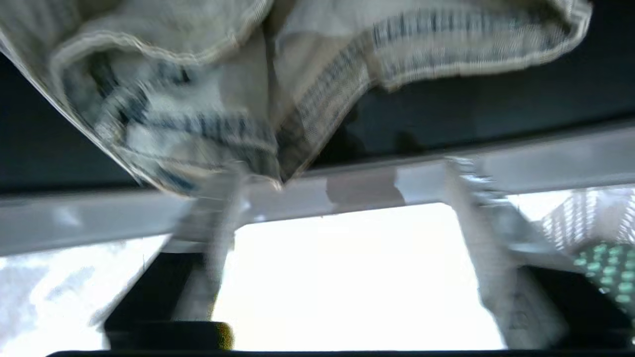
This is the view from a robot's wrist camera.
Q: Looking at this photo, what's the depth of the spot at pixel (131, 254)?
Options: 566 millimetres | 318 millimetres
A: 566 millimetres
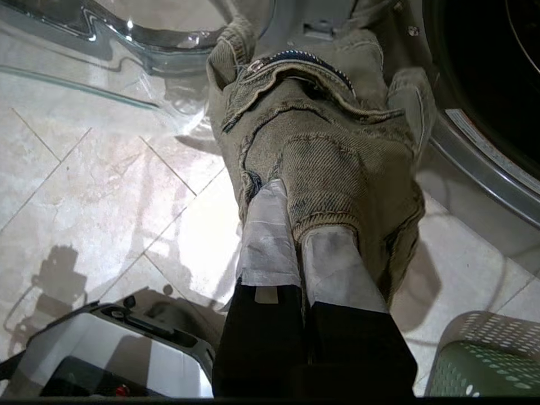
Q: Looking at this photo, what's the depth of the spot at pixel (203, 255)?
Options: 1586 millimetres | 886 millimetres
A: 886 millimetres
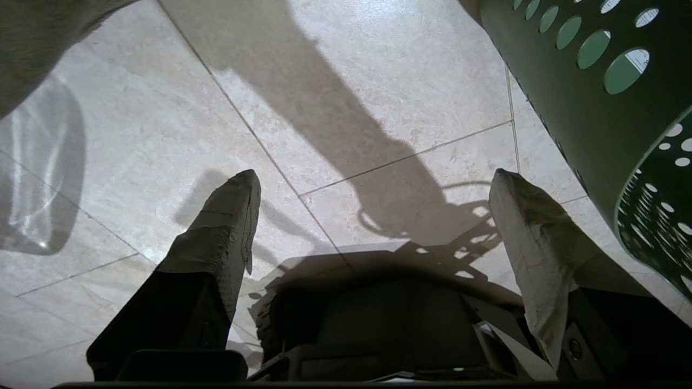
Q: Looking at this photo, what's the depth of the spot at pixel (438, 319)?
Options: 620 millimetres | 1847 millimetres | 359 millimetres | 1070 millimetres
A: 620 millimetres
